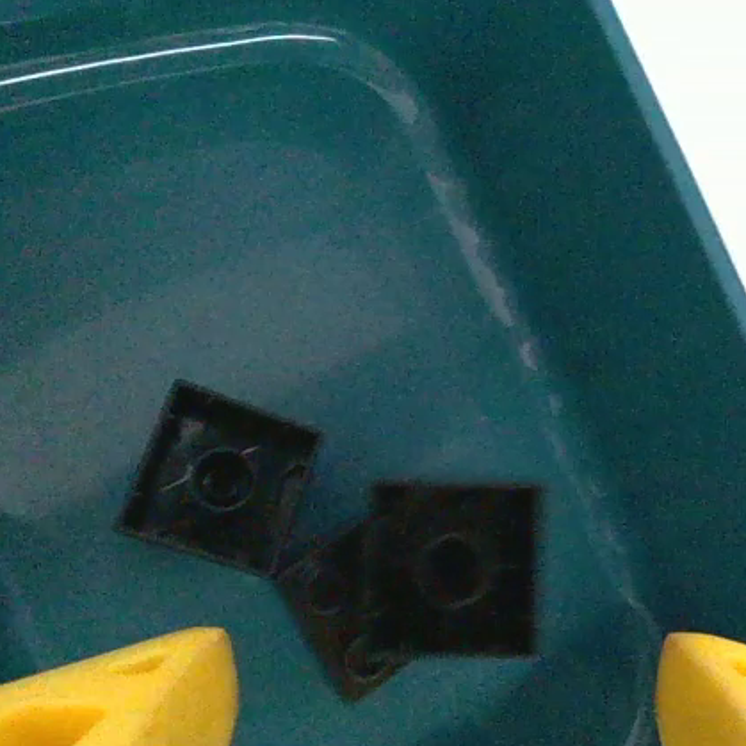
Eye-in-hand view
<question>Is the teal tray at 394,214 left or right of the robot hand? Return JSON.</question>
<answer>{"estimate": "left"}</answer>
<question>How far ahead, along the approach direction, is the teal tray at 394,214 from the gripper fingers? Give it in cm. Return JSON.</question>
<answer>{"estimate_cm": 12.0}</answer>
